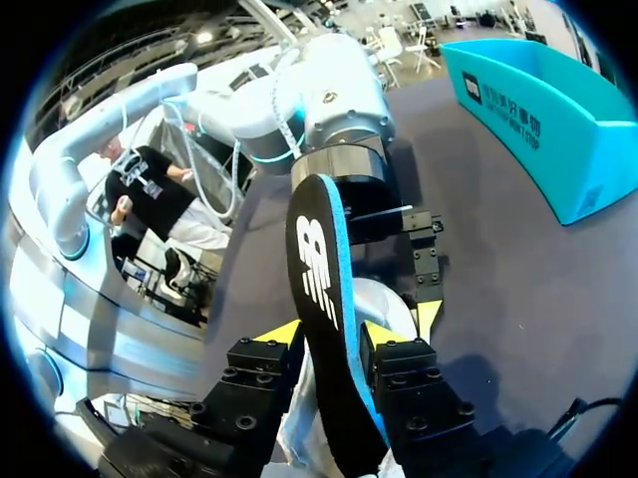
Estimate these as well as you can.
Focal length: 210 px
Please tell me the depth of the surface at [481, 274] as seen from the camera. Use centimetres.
Roughly 17.5cm.

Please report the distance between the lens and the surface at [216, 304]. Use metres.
I'd estimate 0.401m.

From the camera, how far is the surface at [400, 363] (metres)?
Approximately 0.073m.

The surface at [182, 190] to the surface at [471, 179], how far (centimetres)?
Somewhere around 146.3cm.

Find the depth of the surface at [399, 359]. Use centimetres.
The surface at [399, 359] sits about 7.4cm away.

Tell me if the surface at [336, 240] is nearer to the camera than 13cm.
Yes

